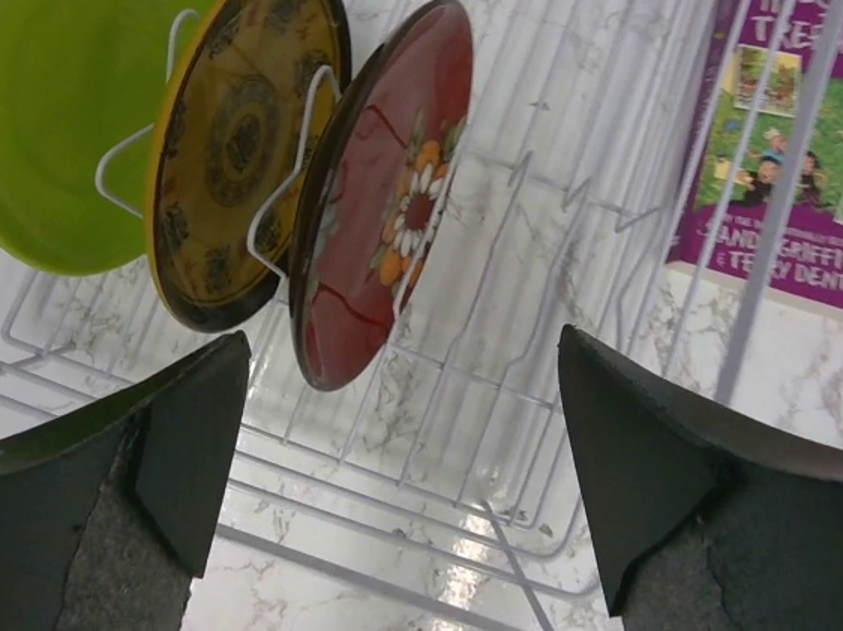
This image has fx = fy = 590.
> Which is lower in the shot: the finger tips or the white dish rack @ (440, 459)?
The white dish rack @ (440, 459)
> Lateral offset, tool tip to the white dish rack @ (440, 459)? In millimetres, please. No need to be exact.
19 mm to the right
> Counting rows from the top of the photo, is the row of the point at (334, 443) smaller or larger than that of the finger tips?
Larger
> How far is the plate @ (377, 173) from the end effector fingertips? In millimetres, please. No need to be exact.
Around 79 mm
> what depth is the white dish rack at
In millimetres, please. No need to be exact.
Around 314 mm
